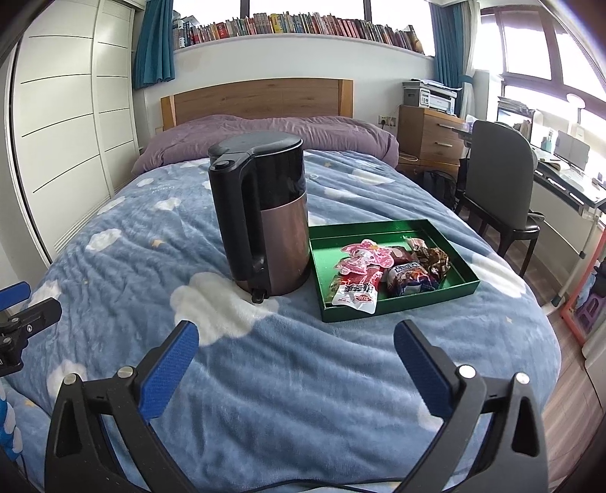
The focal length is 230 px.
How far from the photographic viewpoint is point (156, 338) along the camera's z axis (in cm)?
29.2

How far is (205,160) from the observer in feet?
3.642

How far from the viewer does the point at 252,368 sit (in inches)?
10.47

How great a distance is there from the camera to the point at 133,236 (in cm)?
52.4

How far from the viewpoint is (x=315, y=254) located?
458 millimetres

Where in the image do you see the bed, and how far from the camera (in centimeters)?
(113, 266), 42.3 centimeters

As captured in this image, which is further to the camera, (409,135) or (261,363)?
(409,135)

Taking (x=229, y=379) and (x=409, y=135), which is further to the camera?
(x=409, y=135)

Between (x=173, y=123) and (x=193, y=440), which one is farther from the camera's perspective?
(x=173, y=123)

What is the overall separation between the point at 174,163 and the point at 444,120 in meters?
1.935

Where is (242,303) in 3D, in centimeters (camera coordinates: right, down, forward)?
(-8.0, 7.5, 34.0)

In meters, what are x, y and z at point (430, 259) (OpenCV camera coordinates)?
(0.247, 0.010, 0.378)

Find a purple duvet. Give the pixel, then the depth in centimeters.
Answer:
[265,124], 125.3 centimeters

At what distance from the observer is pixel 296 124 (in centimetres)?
120.6

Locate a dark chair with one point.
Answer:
(496, 182)

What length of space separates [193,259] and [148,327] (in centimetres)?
17.2

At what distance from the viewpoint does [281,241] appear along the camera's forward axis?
1.064 ft

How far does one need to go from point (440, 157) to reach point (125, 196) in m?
2.093

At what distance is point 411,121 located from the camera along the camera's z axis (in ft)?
4.893

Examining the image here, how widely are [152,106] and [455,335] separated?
90.57 inches

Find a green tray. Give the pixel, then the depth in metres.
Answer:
(325, 262), 0.438 metres
